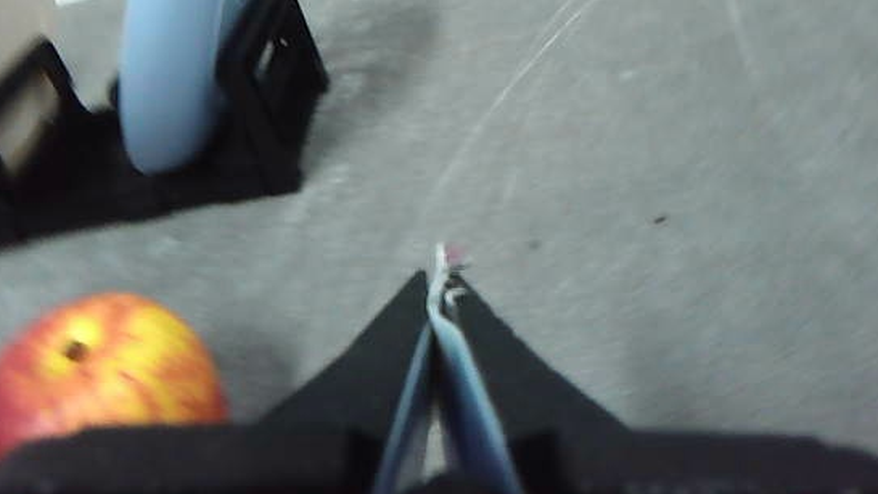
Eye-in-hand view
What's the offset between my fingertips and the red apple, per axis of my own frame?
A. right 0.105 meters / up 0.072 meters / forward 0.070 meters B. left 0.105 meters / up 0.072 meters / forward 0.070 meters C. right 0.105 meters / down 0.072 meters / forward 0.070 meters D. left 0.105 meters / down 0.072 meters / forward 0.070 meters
D.
